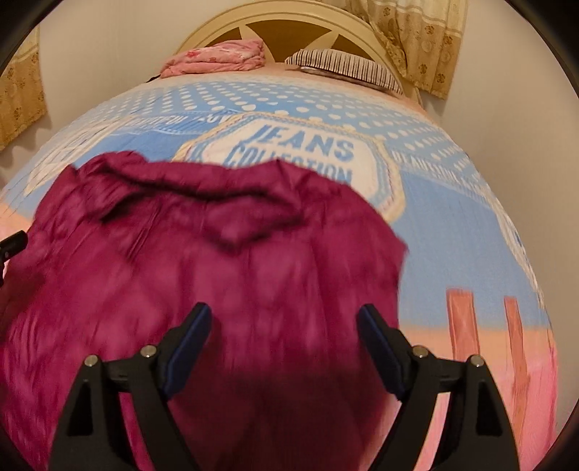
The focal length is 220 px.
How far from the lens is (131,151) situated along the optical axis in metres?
0.222

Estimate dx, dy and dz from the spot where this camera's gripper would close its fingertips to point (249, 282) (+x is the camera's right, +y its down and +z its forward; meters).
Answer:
(-0.022, -0.014, 0.009)

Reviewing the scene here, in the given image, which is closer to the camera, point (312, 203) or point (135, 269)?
point (135, 269)

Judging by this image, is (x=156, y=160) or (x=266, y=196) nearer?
(x=266, y=196)

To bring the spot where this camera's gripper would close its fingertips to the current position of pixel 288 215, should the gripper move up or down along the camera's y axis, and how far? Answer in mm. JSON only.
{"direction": "up", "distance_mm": 62}

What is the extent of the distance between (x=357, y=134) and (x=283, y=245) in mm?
348

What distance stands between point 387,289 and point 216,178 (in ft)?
0.558

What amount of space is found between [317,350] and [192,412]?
3.08 inches

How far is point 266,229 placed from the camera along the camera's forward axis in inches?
6.56

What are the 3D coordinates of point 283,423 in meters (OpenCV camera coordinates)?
(0.000, 0.093, 0.091)

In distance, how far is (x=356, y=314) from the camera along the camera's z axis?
0.119 meters

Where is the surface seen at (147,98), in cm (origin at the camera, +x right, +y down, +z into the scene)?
(-47.6, -52.6, 53.9)

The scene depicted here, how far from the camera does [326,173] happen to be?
27.2 cm

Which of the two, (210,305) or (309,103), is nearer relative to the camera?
(210,305)

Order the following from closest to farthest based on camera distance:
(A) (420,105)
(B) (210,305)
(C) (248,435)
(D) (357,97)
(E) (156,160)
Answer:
(C) (248,435)
(B) (210,305)
(E) (156,160)
(D) (357,97)
(A) (420,105)

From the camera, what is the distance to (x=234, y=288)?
136mm

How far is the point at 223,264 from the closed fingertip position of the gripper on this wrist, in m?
0.050

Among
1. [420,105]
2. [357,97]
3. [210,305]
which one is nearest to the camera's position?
[210,305]

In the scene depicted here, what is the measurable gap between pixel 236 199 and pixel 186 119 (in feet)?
1.051

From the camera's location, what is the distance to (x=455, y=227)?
0.800 feet

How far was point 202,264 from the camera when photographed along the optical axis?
14.3 centimetres

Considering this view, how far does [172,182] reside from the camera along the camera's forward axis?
0.626 feet

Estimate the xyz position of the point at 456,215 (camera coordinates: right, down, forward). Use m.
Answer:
(0.265, -0.049, 0.262)

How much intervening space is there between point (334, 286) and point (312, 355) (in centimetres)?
4.4

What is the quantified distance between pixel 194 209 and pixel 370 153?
29.5 centimetres

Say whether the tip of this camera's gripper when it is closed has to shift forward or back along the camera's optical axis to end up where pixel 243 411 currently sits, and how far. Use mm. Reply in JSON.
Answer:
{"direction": "back", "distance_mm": 36}

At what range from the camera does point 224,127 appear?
340mm
